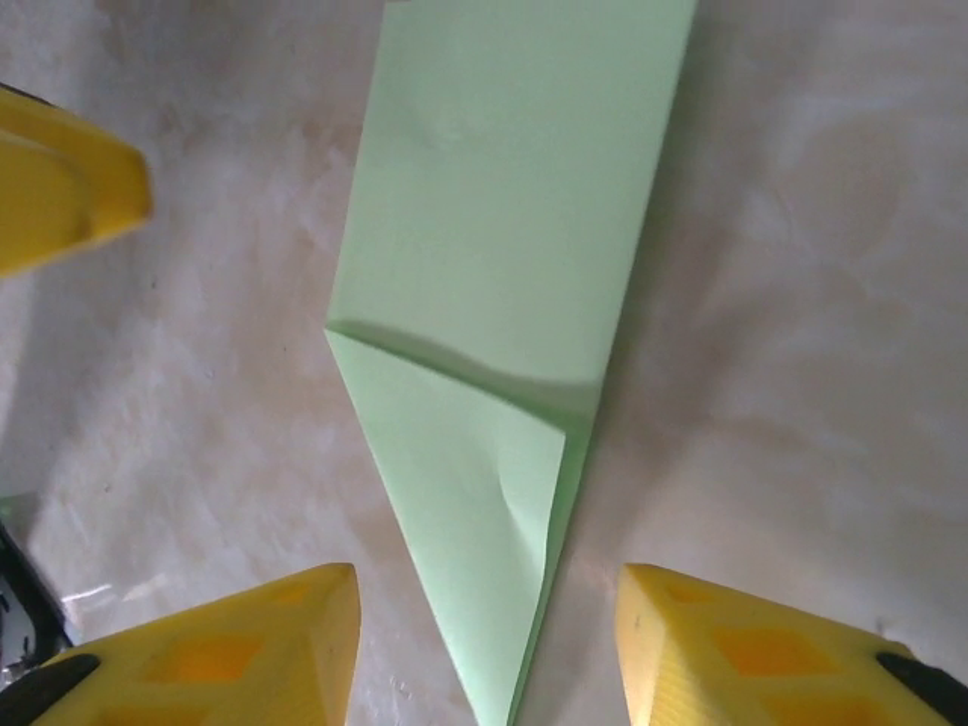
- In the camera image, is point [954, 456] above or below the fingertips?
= above
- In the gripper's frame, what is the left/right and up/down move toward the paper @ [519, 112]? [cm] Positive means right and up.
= (+0.9, +6.6)
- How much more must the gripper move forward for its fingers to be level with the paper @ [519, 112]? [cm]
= 9.8
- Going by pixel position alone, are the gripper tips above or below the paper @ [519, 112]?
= below
